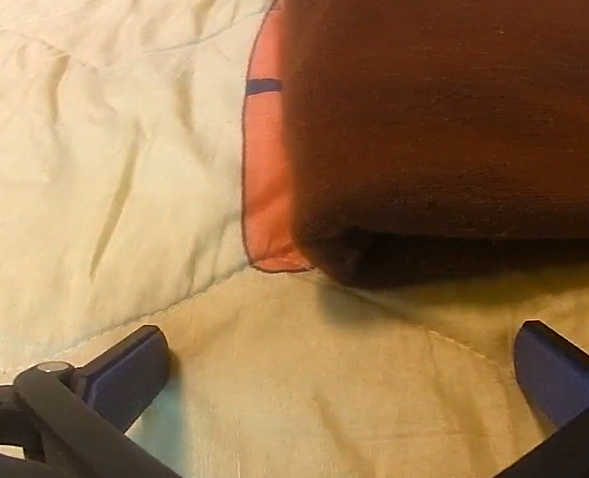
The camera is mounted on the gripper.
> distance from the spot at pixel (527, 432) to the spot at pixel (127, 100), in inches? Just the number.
7.5
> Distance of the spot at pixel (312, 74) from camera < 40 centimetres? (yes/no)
Yes
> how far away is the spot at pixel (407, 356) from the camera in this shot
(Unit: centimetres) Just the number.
14.7
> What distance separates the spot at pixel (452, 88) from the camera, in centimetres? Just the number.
15.8
